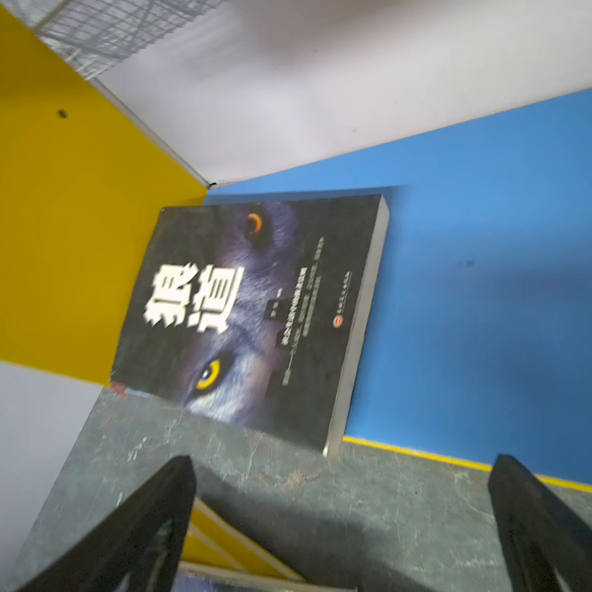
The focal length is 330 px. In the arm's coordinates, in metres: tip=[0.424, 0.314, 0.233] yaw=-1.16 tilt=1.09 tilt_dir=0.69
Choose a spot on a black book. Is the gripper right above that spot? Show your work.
Black book: pixel (242, 338)
Where the gripper would land: (469, 492)
Error right in the picture ≈ -0.095 m
Error up in the picture ≈ 0.078 m
Picture right, in the arm's axes = (cos(yaw), sin(yaw)) = (cos(-1.16), sin(-1.16)) = (0.399, -0.917)
Picture up, in the arm's axes = (-sin(yaw), cos(yaw)) = (0.917, 0.399)
Move = error right × picture right + error up × picture up = -0.095 × (0.399, -0.917) + 0.078 × (0.917, 0.399) = (0.034, 0.118) m
New position = tip + move = (0.424, 0.314) + (0.034, 0.118) = (0.458, 0.432) m
Length of the move = √(0.034² + 0.118²) = 0.123 m
Lined up (within 0.02 m)? 0.123 ≥ 0.02, so no
